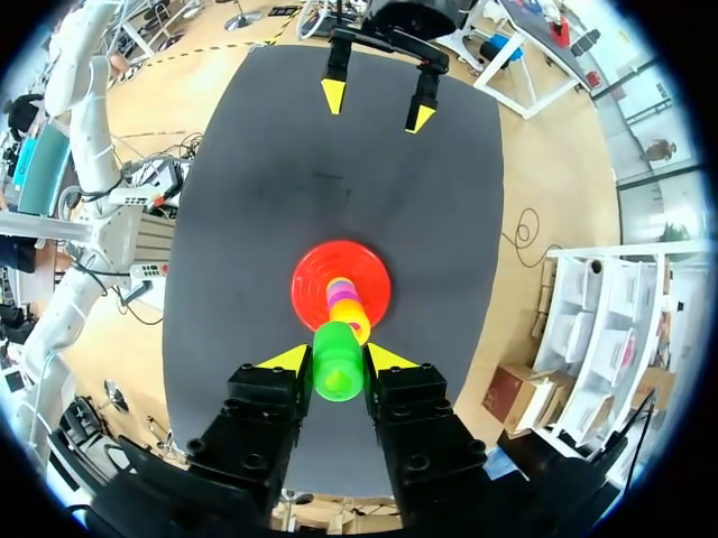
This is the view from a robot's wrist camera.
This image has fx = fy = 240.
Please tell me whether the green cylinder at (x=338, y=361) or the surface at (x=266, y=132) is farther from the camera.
The surface at (x=266, y=132)
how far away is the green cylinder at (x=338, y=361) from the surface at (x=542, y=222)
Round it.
About 190 centimeters
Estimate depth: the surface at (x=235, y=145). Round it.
About 40 centimeters
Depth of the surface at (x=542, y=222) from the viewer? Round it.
About 129 centimeters
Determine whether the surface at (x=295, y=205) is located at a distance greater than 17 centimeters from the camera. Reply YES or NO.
YES
